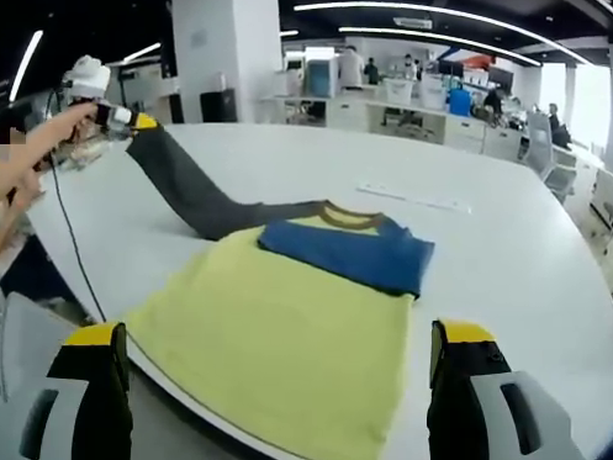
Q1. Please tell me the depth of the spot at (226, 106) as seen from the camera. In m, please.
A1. 2.546 metres.

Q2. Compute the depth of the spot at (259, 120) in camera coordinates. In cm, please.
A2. 304.0 centimetres.

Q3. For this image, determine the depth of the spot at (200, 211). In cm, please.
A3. 50.1 centimetres.

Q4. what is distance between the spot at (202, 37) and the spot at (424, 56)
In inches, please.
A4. 206.4 inches.

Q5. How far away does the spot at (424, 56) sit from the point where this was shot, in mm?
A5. 4856 millimetres.

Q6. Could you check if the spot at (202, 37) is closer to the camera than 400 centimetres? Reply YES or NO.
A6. YES.

